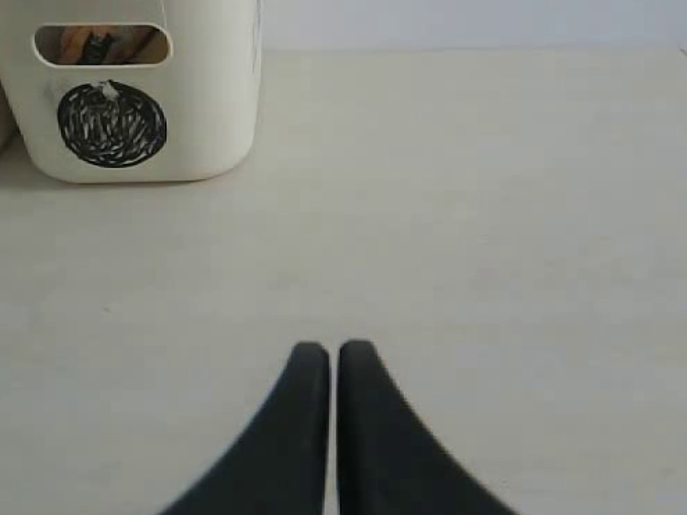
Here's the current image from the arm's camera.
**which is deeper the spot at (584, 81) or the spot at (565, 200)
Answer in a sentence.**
Of the spot at (584, 81) and the spot at (565, 200), the one sitting further away is the spot at (584, 81).

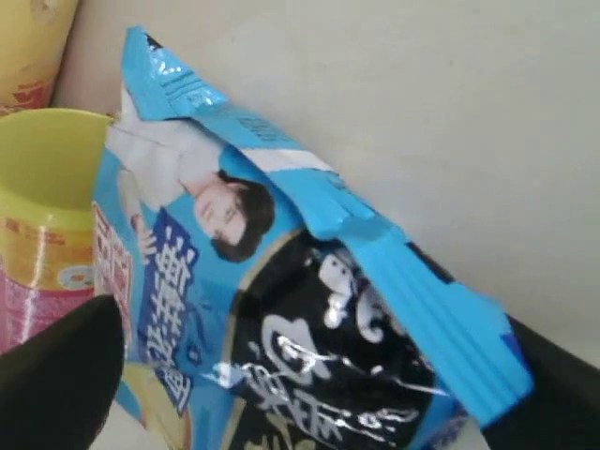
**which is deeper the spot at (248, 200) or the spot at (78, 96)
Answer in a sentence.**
Of the spot at (248, 200) and the spot at (78, 96), the one sitting further away is the spot at (78, 96).

